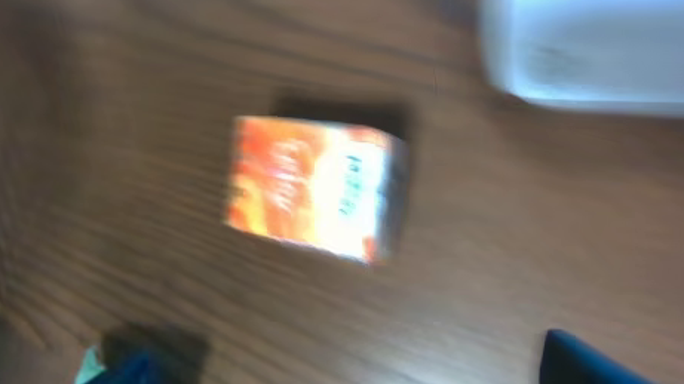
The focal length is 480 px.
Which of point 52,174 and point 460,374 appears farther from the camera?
point 52,174

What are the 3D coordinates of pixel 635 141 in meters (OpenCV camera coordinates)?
(0.113, -0.019, 0.186)

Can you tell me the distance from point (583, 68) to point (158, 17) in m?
0.238

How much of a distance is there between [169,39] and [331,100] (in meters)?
0.115

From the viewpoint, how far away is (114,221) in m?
0.294

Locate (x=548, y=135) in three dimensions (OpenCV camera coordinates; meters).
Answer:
(0.085, -0.023, 0.199)

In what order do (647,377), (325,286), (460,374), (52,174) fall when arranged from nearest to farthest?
(647,377), (460,374), (325,286), (52,174)

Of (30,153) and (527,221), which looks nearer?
(527,221)

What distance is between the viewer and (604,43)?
14.2 centimetres

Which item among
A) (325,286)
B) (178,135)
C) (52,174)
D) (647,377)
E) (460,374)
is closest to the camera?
(647,377)

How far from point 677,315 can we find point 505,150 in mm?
88

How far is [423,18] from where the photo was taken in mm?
222

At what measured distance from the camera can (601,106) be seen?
7.45 inches

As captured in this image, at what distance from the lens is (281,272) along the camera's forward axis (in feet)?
0.804

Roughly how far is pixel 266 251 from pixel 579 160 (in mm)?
152

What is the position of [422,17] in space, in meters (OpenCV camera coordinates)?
(0.037, -0.080, 0.223)

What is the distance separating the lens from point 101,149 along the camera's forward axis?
0.302 meters

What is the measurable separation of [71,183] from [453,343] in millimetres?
258

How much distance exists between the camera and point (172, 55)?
11.07 inches

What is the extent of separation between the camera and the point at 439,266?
213mm

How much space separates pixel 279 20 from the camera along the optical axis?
253 millimetres

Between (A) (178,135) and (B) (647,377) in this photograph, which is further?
(A) (178,135)

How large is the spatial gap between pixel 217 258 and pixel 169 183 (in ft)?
0.180
